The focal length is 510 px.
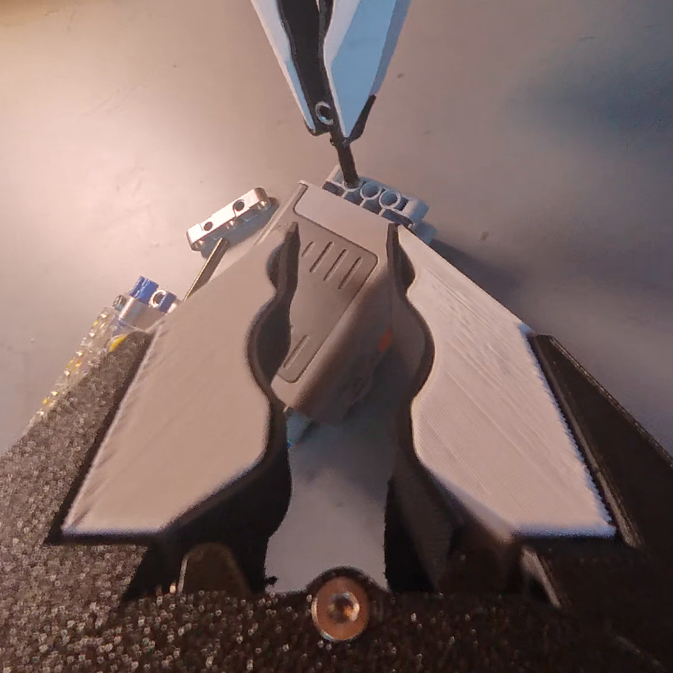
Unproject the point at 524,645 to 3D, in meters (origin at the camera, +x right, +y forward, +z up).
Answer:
(0.018, 0.052, -0.029)

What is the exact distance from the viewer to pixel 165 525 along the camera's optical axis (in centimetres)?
6.7

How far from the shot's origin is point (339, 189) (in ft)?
0.57

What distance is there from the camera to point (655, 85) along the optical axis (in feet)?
0.56

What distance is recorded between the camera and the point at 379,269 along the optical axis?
15.2 cm

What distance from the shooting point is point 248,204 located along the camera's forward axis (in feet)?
0.69

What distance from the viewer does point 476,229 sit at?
179 mm

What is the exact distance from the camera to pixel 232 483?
0.07 meters

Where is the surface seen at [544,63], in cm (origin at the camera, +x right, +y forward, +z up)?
(8.3, 18.8, 10.9)

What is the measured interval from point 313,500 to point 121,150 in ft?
0.67

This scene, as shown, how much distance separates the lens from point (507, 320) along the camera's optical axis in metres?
0.10

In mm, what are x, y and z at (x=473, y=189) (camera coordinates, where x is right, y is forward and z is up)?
(52, 184, 57)

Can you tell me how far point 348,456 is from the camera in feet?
0.57
